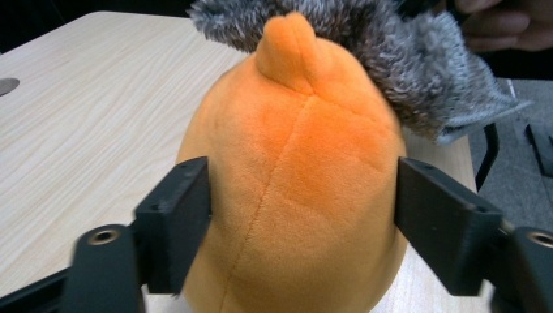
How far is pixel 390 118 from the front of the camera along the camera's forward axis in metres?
0.097

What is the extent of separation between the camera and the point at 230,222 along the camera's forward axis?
85mm

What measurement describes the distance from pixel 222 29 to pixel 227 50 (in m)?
0.280

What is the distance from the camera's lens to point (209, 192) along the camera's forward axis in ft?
0.298

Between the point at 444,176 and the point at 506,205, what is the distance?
1166mm

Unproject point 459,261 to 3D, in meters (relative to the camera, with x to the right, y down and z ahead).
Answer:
(0.045, 0.026, 0.069)

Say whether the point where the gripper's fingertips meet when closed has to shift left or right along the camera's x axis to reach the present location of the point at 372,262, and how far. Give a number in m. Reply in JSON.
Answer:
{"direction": "right", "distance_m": 0.021}

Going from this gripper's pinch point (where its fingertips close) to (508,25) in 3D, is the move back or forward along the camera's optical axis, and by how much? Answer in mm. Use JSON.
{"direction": "forward", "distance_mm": 51}

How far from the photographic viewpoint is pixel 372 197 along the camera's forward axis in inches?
3.38

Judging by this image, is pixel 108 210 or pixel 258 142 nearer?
pixel 258 142

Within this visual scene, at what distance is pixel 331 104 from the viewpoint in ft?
0.285

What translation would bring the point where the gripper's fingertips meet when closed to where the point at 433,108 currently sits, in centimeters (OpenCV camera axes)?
(5.6, -2.8, 0.5)

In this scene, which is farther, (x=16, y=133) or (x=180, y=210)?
(x=16, y=133)

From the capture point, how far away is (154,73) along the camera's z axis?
1.145 ft

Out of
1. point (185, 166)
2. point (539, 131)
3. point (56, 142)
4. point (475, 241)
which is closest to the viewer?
point (475, 241)

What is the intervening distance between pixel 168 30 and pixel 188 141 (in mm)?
403

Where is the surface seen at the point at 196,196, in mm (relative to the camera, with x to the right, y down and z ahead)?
(-22, 11, 79)

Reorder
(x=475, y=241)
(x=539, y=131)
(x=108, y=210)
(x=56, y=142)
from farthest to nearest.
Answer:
(x=539, y=131)
(x=56, y=142)
(x=108, y=210)
(x=475, y=241)

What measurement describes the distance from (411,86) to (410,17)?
3.1 centimetres

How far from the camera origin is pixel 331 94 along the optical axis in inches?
3.43

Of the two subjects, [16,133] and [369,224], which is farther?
[16,133]

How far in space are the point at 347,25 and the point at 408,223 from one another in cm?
8.3

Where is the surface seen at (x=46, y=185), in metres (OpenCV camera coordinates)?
(-0.189, 0.024, 0.231)

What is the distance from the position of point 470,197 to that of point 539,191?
1.294m

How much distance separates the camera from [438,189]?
7.6 centimetres

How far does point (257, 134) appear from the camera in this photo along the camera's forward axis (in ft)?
0.280

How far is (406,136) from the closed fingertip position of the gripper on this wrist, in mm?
178
